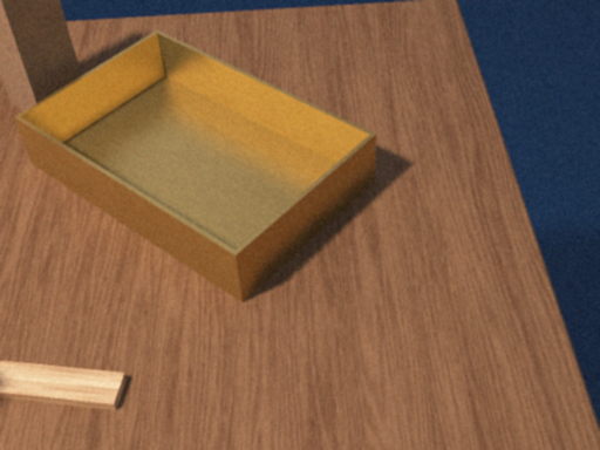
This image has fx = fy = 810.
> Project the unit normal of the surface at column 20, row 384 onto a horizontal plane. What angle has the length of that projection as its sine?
0 degrees.
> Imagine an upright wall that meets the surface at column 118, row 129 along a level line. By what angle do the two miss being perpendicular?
0 degrees.
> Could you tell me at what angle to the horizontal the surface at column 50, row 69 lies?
90 degrees.
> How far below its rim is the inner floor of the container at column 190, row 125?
4 cm.
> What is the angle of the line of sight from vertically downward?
44 degrees.
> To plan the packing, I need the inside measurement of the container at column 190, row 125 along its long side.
20 cm.
